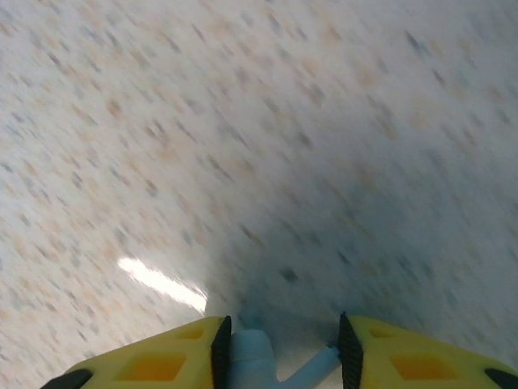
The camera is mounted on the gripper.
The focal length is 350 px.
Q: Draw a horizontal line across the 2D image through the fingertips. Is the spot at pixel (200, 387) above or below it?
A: below
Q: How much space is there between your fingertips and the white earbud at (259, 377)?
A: around 0.014m
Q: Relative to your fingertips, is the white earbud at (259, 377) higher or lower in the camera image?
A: lower
